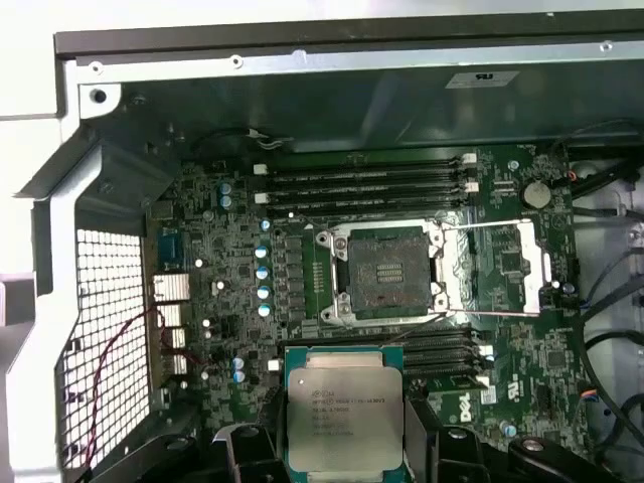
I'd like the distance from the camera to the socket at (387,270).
29.1 centimetres
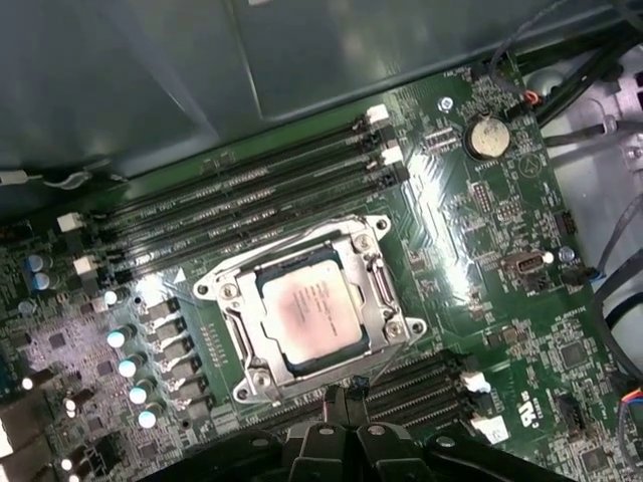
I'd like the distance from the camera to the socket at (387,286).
19.8 centimetres
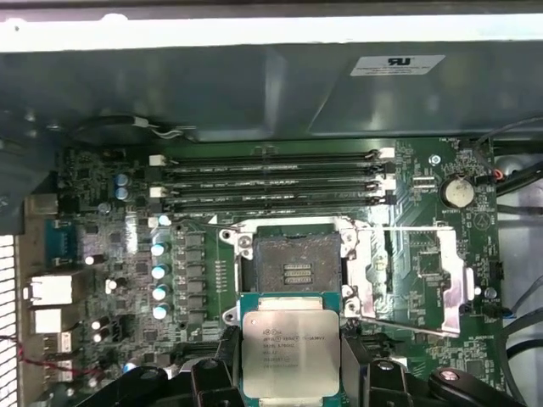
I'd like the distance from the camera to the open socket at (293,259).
22.8 centimetres
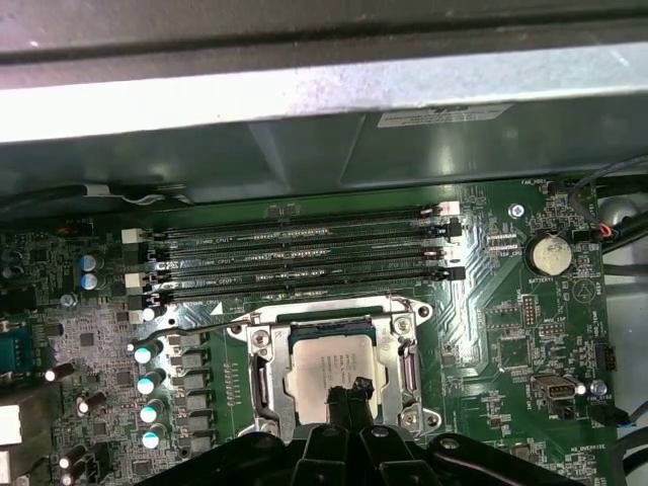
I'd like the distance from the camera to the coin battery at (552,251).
20.0 centimetres
